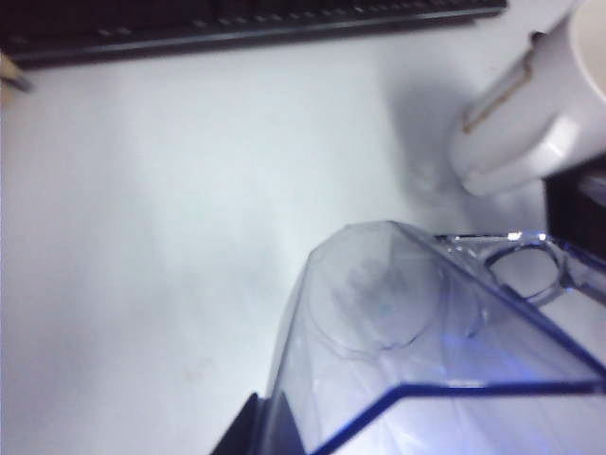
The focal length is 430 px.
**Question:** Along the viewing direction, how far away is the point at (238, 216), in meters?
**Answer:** roughly 0.268 meters

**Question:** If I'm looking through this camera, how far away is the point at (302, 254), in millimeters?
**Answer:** roughly 274 millimeters

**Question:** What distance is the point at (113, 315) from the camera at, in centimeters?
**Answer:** roughly 23.4 centimeters

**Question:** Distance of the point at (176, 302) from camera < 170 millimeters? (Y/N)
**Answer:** N

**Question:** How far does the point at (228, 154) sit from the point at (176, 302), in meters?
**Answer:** roughly 0.099 meters

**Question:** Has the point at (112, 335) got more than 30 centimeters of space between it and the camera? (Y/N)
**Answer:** N

